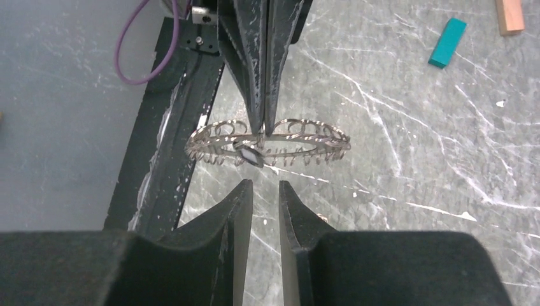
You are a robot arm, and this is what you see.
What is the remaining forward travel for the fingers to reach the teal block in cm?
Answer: 33.7 centimetres
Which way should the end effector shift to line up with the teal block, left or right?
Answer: right
